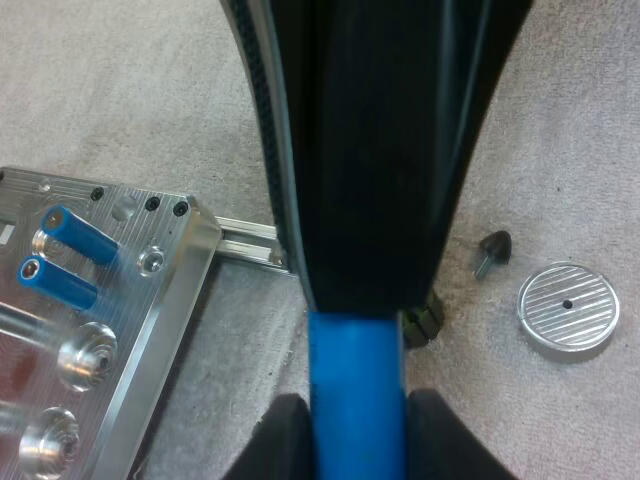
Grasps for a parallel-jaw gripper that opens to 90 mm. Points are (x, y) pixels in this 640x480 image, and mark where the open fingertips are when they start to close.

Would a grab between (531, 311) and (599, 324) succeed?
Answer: No

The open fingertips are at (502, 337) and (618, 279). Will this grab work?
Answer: Yes

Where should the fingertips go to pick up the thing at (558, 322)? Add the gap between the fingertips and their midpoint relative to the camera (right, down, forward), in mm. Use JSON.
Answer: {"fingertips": [[497, 308], [637, 328]], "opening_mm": 70, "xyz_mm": [124, 36, 328]}

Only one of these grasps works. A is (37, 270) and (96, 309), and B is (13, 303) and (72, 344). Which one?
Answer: A

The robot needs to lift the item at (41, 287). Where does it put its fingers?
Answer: [[48, 315], [66, 261]]

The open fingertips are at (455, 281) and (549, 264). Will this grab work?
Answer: No

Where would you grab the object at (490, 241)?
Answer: [[463, 257], [531, 247]]

